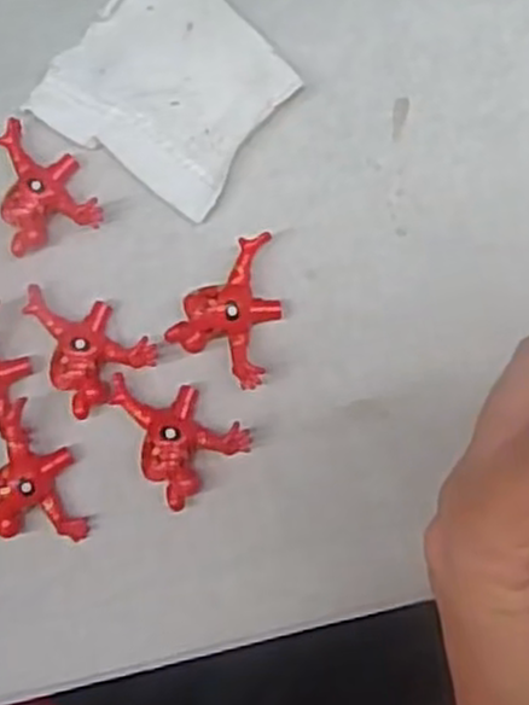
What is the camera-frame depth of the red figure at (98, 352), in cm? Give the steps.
Edges: (28, 289), (110, 389)
True size across the line of sight ≈ 4.4 cm
Size in the image = √((110 - 28)² + (389 - 289)²) = 129 px
Focal length ≈ 910 px
Depth = focal length · true size / size in the image = 910 · 4.4 / 129 = 31.0 cm
